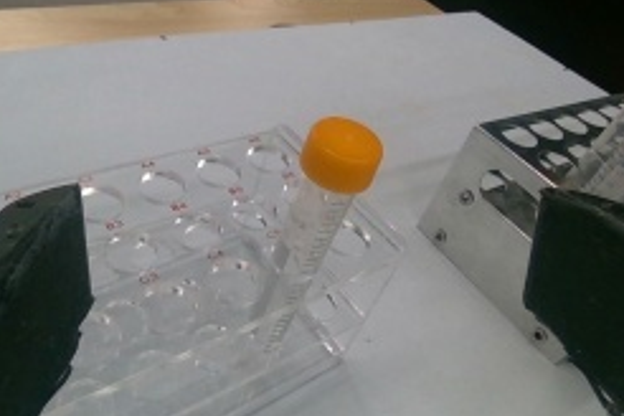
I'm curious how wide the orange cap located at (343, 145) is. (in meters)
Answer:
Roughly 0.019m.
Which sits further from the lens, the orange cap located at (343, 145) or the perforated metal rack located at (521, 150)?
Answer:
It would be the perforated metal rack.
